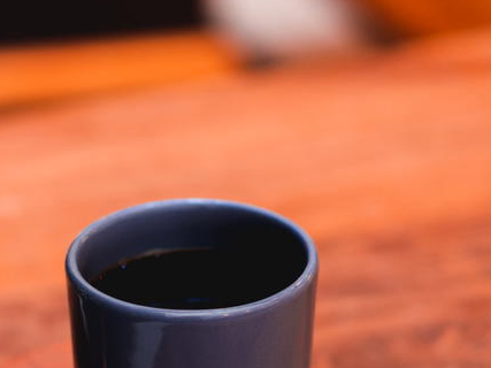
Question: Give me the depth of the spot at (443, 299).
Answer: Its depth is about 86 cm.

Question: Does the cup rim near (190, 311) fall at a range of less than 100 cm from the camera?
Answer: yes

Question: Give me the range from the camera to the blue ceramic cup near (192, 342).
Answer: It's 67 cm away.

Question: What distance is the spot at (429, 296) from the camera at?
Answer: I'd say 86 cm.

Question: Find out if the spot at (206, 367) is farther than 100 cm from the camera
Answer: no

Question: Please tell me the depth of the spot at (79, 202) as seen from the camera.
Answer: 94 cm, roughly.

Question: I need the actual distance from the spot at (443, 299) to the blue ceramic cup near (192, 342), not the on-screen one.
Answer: They're about 22 cm apart.

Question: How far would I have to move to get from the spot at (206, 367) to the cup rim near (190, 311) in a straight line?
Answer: I get 2 cm.

